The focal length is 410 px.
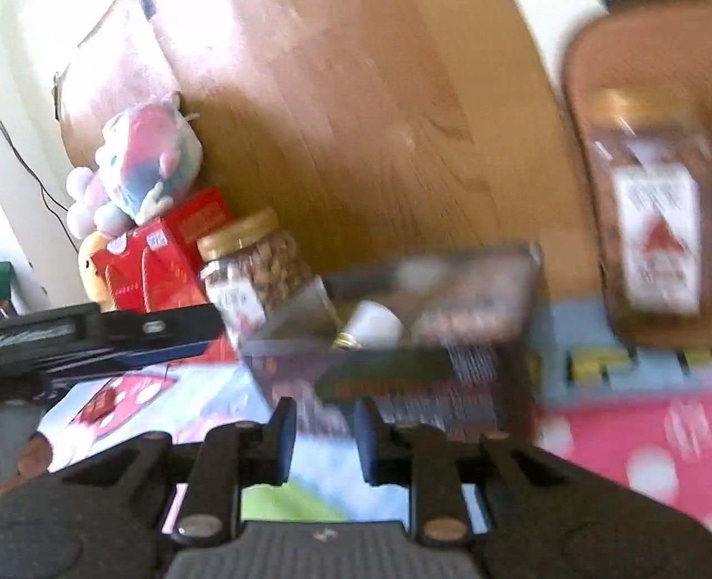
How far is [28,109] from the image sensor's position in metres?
0.64

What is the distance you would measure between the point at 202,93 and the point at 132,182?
14.6cm

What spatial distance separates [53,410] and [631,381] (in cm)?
78.8

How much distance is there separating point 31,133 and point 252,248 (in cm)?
72.3

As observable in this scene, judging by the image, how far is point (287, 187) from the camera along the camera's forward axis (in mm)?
482

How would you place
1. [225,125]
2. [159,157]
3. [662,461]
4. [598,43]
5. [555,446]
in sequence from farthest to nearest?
[225,125] → [159,157] → [598,43] → [555,446] → [662,461]

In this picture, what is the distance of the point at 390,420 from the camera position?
249 mm

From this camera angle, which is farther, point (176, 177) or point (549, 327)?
point (176, 177)

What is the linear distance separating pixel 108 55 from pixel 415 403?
0.64 meters

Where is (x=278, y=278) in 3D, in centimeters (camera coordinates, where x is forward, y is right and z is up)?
(40.5, -7.6, 1.1)

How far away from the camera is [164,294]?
0.46m

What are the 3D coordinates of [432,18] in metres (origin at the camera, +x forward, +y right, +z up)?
(0.312, 0.074, 0.244)

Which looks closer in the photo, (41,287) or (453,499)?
(453,499)

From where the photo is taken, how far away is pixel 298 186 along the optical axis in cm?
47.5

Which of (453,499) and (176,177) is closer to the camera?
(453,499)

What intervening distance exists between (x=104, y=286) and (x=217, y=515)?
0.60m

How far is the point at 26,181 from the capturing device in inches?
25.70

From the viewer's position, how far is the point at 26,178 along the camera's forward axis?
2.137 ft

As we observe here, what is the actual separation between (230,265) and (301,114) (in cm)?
18.2

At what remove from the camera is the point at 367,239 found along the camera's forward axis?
18.60 inches

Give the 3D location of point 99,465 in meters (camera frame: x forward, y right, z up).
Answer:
(0.066, -0.051, -0.035)

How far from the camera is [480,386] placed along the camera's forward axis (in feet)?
0.68

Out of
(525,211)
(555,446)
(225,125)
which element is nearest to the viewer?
(555,446)
